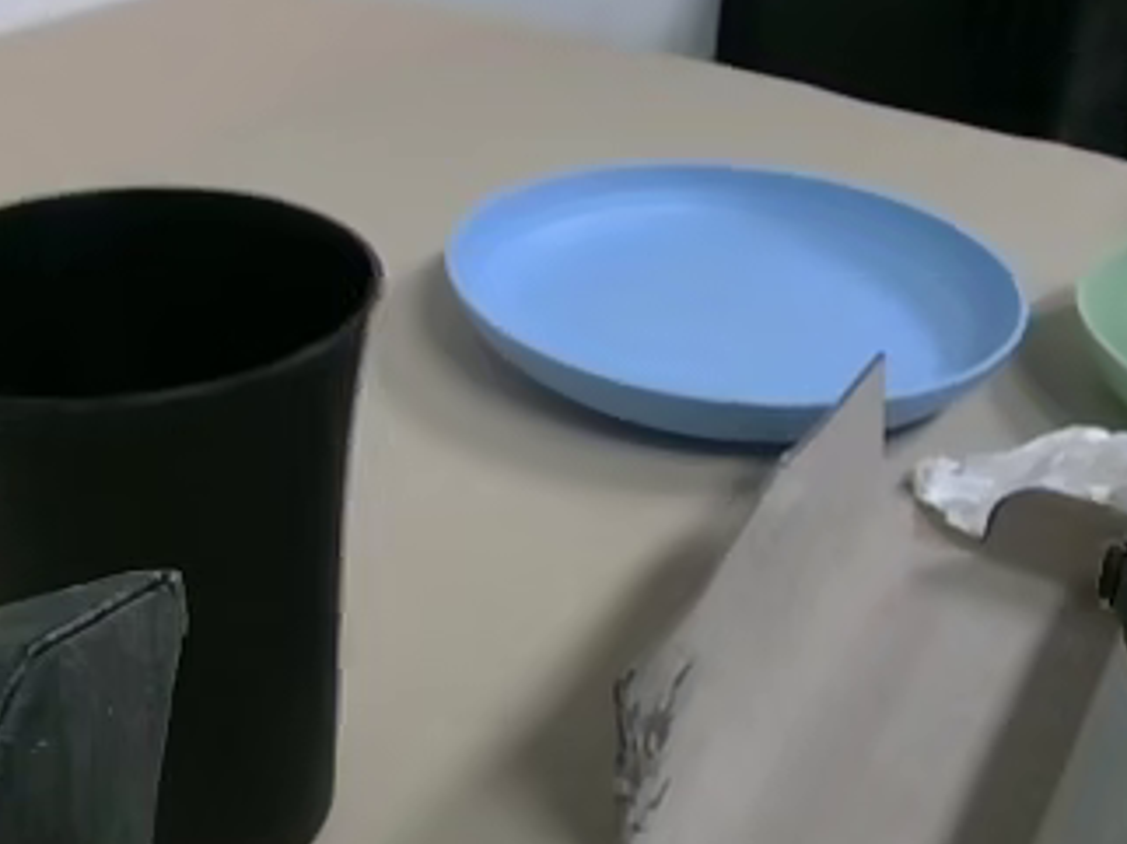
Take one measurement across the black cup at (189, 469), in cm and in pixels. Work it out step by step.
Actual size ≈ 12.6 cm
Opposite edges: (72, 196), (332, 804)
Size in pixels = √((332 - 72)² + (804 - 196)²) = 661 px
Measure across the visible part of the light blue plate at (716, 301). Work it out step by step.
Actual size ≈ 17.9 cm
Opposite edges: (450, 268), (1017, 339)
Size in pixels = √((1017 - 450)² + (339 - 268)²) = 571 px
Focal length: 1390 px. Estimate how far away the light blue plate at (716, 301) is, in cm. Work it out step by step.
Distance = focal length · actual size / size in pixels = 1390 · 17.9 / 571 = 43.6 cm
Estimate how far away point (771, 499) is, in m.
0.303
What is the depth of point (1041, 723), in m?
0.299
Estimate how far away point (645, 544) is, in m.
0.362
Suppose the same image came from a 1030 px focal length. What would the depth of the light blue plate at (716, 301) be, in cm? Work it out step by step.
Distance = focal length · actual size / size in pixels = 1030 · 17.9 / 571 = 32.3 cm
